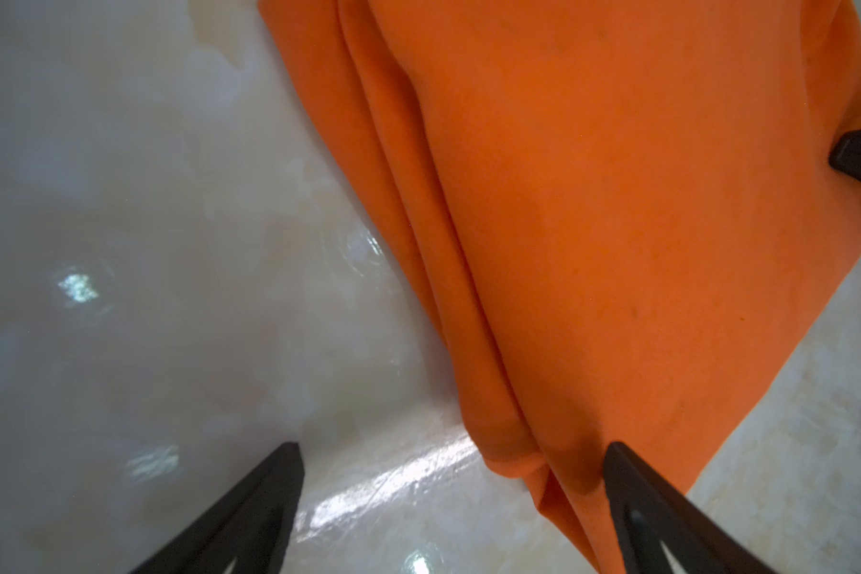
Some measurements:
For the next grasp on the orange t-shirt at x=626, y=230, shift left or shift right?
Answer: Right
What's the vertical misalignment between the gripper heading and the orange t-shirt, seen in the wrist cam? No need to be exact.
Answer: Up by 5 cm
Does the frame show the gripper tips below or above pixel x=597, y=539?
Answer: Above
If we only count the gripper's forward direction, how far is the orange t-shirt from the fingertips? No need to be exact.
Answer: ~4 cm
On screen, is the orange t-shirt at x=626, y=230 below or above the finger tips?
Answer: Above
